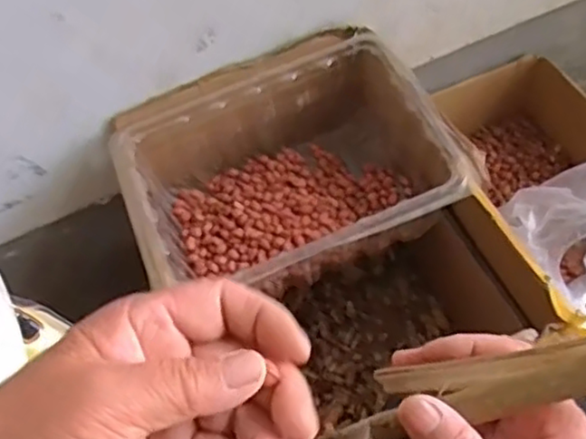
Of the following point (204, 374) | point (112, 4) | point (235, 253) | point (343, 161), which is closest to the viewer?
point (204, 374)

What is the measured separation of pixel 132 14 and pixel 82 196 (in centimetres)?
24.1

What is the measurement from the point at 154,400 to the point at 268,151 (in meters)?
0.60

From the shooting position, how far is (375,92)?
0.77 meters

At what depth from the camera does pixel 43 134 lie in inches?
28.10

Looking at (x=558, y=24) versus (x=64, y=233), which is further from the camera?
(x=558, y=24)

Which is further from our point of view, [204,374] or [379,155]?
[379,155]

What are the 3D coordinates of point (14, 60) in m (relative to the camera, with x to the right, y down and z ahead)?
(-0.264, -0.151, 0.647)

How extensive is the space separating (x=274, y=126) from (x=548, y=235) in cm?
32.5

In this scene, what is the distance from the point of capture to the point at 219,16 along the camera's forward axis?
0.70 metres

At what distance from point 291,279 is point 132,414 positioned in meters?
0.49

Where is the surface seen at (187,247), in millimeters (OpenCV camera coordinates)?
(-116, 31, 755)

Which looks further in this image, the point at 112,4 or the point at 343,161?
the point at 343,161

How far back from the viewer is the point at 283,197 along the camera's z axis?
770 mm

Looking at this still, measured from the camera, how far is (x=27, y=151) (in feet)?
2.38

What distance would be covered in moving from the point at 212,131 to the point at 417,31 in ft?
0.96

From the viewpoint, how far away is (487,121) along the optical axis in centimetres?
101.6

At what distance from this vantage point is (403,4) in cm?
81.6

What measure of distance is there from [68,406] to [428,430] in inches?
5.57

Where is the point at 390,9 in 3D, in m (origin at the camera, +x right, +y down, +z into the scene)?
(0.116, -0.248, 0.813)

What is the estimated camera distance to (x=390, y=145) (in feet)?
2.68

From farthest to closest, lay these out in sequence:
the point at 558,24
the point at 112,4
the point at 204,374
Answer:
the point at 558,24, the point at 112,4, the point at 204,374

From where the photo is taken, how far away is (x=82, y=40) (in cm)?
66.1
